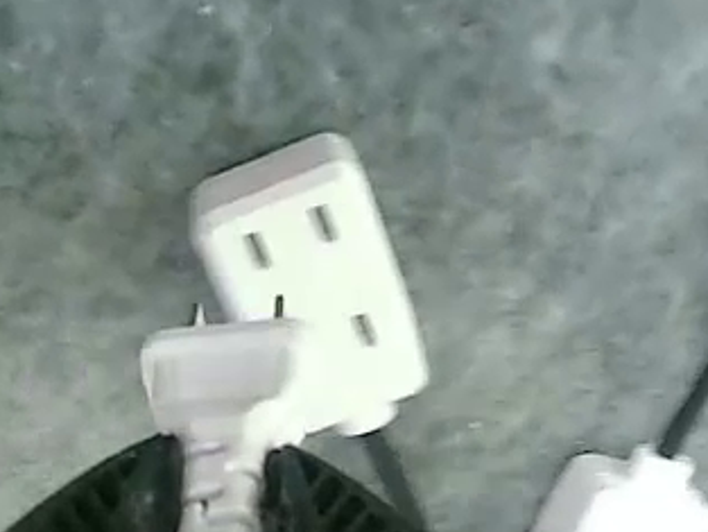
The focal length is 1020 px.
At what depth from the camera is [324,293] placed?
177mm

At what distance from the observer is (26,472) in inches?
8.03

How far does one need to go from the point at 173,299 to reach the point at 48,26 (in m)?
0.06

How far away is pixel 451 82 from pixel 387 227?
2.9 cm

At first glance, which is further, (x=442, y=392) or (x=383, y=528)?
(x=442, y=392)

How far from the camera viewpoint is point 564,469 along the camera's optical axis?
225mm

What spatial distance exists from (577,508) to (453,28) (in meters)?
0.10

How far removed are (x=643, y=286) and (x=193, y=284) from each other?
3.55 inches

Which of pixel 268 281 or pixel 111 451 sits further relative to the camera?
pixel 111 451

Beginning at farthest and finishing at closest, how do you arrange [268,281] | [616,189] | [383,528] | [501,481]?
[501,481], [616,189], [268,281], [383,528]

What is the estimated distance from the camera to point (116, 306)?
0.632 feet

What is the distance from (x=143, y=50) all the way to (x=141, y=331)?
54 mm

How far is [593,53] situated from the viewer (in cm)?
18.9

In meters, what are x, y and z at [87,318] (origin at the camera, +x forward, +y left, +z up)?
(0.193, 0.051, -0.010)

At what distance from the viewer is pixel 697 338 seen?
21.7 centimetres

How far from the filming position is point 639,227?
20.4cm

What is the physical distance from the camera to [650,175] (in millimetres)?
200

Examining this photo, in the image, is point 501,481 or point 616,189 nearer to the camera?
point 616,189

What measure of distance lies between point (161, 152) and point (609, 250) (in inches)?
3.53

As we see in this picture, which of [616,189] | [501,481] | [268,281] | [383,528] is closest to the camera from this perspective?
[383,528]

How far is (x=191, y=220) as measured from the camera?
7.41 inches

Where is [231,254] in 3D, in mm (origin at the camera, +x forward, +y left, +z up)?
(171, 21, 2)

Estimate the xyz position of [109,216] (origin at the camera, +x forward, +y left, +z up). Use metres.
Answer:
(0.185, 0.045, 0.009)
